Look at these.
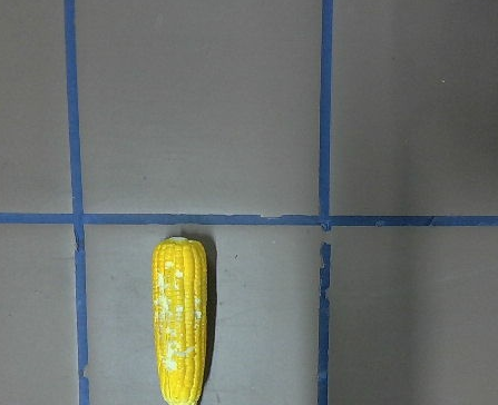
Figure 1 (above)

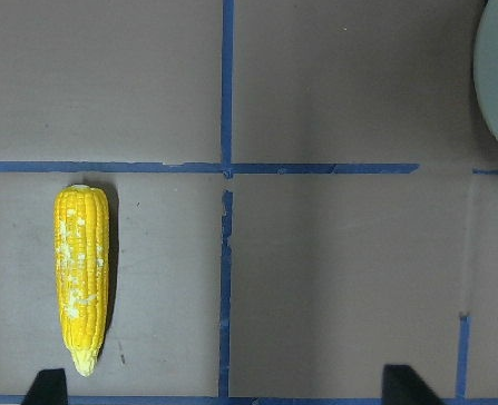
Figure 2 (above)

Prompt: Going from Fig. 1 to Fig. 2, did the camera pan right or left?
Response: right

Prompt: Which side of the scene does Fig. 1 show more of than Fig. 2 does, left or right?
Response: left

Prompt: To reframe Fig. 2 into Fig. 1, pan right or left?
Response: left

